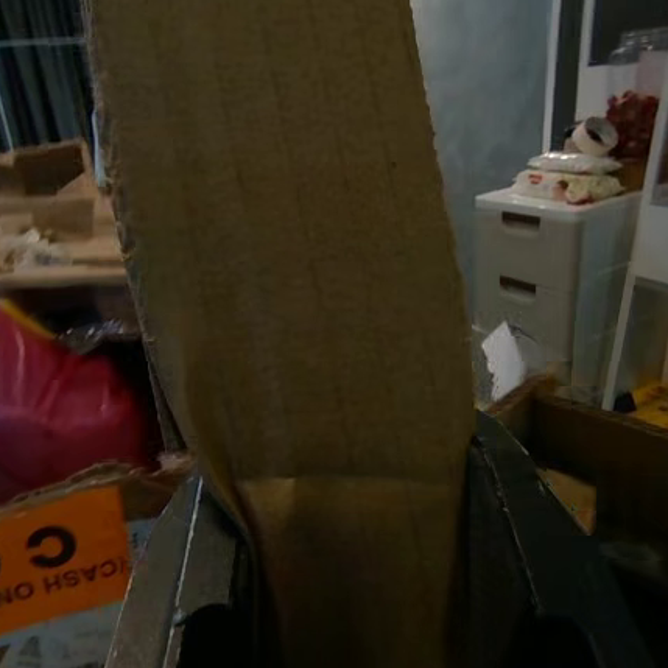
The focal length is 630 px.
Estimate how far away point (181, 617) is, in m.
0.06
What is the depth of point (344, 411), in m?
0.08
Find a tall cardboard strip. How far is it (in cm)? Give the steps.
Location: (282, 274)
Edges: (152, 353), (462, 295)
Apparent size = sqrt((462 - 152)^2 + (353 - 295)^2) = 315 px
Physical size ≈ 4.0 cm
Distance from the camera = focal length * physical size / apparent size = 630 * 4.0 / 315 = 8.0 cm
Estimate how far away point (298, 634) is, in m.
0.08
